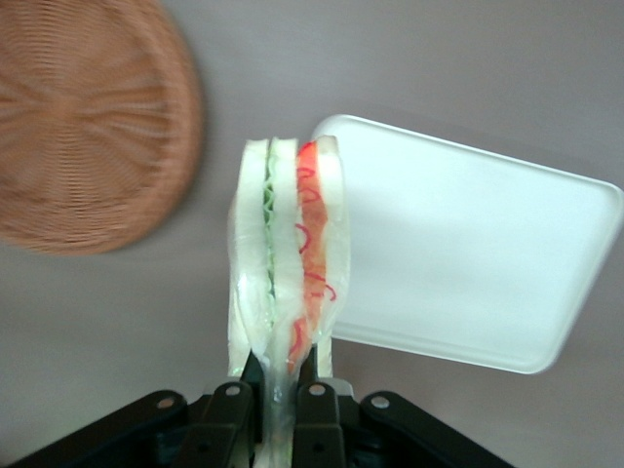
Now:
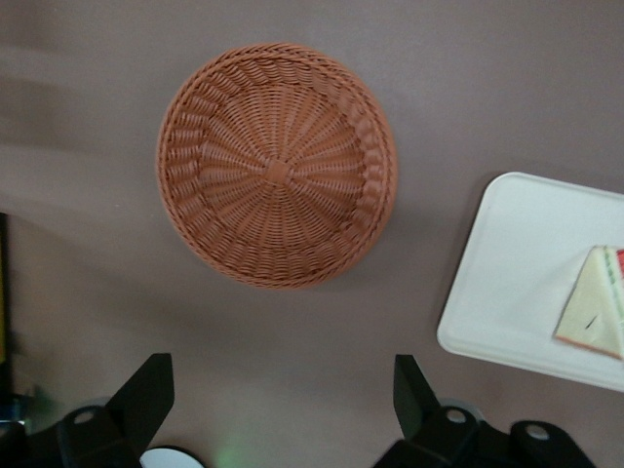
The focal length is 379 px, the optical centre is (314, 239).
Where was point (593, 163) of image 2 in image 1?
[432, 107]
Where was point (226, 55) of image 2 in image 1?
out of view
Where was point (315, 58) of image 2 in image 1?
out of view
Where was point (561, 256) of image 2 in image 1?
[406, 215]
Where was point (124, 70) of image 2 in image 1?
out of view
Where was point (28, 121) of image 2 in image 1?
out of view
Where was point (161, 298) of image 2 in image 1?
out of view
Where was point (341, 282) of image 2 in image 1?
[161, 247]
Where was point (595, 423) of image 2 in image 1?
[452, 400]
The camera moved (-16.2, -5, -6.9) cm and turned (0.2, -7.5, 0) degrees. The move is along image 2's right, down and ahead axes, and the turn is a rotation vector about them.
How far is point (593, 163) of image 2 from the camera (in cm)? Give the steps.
Match in image 1: (432, 107)
Lens distortion: small
With the camera's turn undone = (432, 107) rotated by (-0.2, 7.5, 0) degrees = (489, 102)
Disparity in x = 489 - 593 = -104 px
Pixels from centre = 489 - 314 = 175 px
Depth = (focal length * move right - pixels from centre * move ahead) / disparity = (379 * (-16.2) - 175 * (-6.9)) / (-104) = (-6139.8 - (-1207.5)) / (-104) = -4932.3 / (-104) = 47.4 cm
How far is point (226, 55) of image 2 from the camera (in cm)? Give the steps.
Match in image 1: out of view, so can't triangulate
Depth by eye ≈ 42.0 cm
